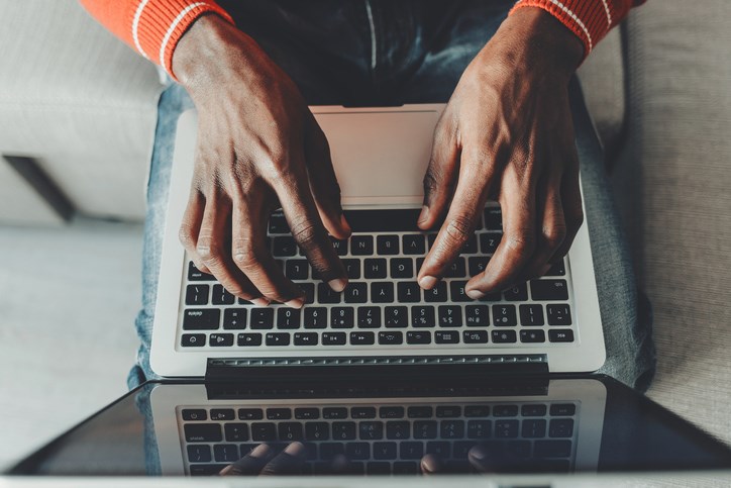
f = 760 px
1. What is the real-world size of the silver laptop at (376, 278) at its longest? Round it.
0.32 metres
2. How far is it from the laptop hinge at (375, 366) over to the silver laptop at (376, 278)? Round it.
0.07 metres
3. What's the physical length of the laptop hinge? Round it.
0.25 metres
